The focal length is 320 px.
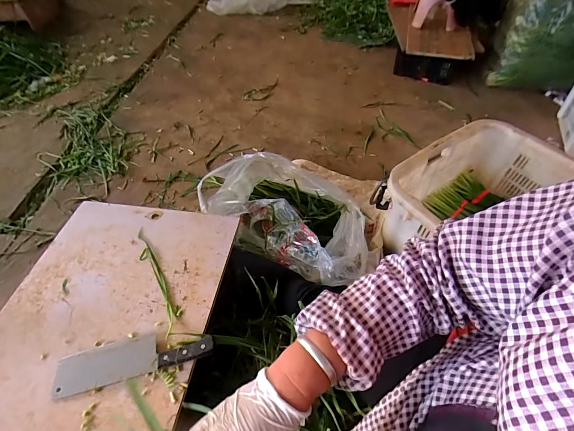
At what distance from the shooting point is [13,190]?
1394mm

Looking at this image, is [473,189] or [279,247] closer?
[279,247]

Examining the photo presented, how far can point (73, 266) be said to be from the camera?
699mm

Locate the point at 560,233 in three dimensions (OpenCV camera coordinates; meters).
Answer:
(0.207, 0.014, 0.242)

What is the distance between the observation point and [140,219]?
0.779 m

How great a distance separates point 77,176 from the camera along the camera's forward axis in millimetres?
1420

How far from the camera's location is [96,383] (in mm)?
536

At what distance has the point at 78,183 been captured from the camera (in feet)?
4.548

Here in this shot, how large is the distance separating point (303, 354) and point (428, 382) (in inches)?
6.75

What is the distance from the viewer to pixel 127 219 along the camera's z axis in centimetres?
78.2

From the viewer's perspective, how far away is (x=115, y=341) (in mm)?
588

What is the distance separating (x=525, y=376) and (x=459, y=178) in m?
1.067

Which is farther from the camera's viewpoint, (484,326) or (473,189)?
(473,189)

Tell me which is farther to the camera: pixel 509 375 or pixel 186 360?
pixel 186 360

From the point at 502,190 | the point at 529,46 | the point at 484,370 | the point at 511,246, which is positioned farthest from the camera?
the point at 529,46

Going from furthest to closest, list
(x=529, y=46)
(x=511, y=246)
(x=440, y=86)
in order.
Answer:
(x=440, y=86) > (x=529, y=46) > (x=511, y=246)

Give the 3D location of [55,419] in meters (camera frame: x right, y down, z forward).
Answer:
(-0.367, 0.324, 0.506)

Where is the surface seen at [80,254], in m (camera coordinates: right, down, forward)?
(-0.466, 0.089, 0.721)

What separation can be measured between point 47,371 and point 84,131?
57.09 inches

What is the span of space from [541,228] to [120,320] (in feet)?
2.187

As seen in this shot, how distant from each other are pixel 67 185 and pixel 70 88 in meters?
1.036

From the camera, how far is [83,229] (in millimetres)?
774

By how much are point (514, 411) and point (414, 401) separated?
0.635ft
